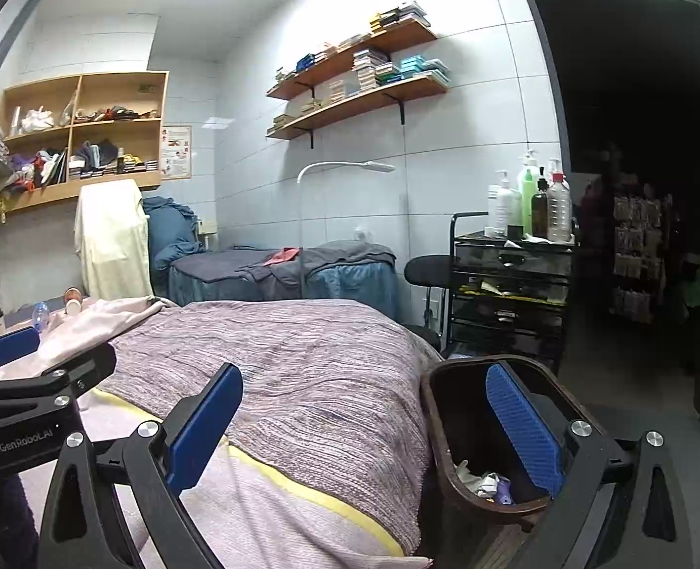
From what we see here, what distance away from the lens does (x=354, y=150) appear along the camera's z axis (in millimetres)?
1576

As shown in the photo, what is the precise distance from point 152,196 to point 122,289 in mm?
1542

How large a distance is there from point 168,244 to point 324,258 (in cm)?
171.4

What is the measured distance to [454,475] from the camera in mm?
236

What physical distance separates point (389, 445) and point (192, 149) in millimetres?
3360

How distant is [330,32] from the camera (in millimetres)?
1504

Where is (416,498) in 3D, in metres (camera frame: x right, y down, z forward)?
(0.062, 0.209, 0.239)

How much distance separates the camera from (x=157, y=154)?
1692 mm

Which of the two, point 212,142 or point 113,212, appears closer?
point 113,212

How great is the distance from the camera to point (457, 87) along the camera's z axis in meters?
1.094

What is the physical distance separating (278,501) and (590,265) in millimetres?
3172

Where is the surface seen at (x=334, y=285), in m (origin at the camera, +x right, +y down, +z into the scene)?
(-0.057, 0.003, 1.098)

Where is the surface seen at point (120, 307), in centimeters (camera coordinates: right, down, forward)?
(-68.8, 6.9, 71.7)

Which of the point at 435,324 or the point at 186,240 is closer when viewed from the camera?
the point at 435,324

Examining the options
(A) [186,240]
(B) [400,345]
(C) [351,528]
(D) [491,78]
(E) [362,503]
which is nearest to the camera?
(C) [351,528]

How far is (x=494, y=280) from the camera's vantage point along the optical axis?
73.4cm

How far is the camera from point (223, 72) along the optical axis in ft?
8.477

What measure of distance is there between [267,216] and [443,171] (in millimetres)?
1492

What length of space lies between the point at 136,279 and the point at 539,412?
1.844 metres

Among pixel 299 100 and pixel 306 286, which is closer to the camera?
pixel 306 286

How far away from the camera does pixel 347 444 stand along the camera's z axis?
23.1 centimetres

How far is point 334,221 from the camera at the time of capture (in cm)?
178.9

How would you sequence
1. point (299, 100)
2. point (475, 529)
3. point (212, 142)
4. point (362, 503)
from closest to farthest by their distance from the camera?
point (362, 503)
point (475, 529)
point (299, 100)
point (212, 142)
